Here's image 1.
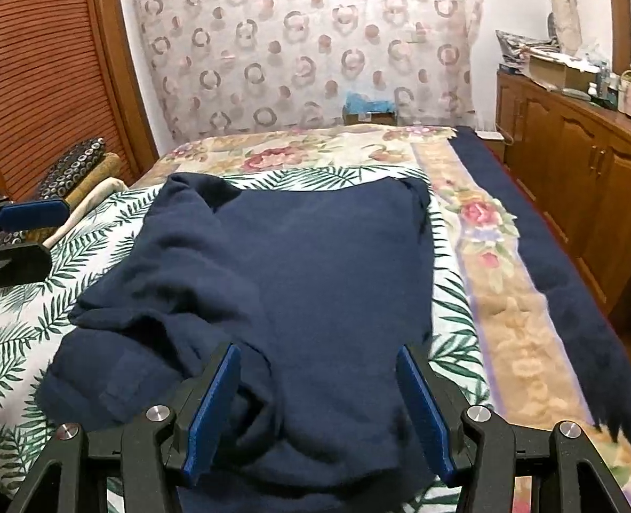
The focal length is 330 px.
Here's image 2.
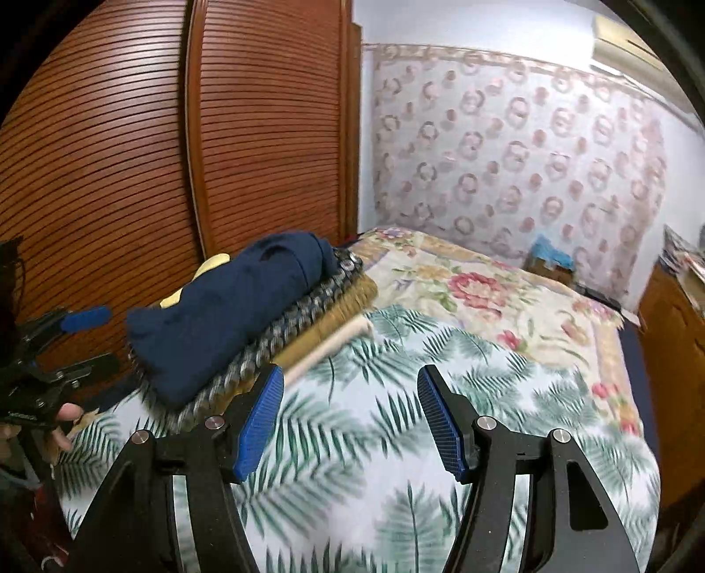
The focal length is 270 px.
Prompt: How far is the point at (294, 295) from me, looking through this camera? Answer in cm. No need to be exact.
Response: 24 centimeters.

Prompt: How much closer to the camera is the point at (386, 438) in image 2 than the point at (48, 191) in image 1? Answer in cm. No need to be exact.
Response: 18 centimeters.

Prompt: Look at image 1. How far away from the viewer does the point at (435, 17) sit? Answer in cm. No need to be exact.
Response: 150 centimeters.

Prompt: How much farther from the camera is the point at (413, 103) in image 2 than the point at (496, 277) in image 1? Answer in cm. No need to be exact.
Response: 94 centimeters.

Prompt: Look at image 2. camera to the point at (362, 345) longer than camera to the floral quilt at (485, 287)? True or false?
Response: False.

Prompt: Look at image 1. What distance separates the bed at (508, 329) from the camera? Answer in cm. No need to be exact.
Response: 51 centimeters.

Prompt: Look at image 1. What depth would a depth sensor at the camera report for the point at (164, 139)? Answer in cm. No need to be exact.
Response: 218 centimeters.

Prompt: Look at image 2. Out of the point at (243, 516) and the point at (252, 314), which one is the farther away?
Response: The point at (252, 314).

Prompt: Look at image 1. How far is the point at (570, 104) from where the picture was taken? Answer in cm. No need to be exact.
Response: 99 centimeters.

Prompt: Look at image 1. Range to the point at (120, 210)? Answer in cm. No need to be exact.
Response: 47 centimeters.

